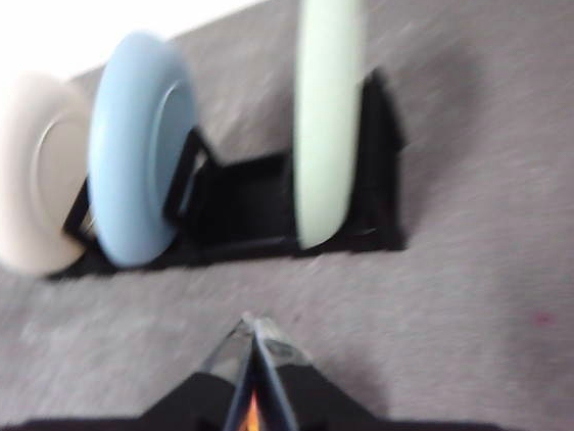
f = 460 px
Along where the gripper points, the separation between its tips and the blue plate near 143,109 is 20.8 centimeters.
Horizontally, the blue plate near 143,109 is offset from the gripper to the left.
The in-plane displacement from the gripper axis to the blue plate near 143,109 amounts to 7.5 centimeters to the left and 4.2 centimeters up.
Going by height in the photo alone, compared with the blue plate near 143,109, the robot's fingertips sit lower.
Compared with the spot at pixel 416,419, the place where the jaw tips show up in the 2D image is higher.
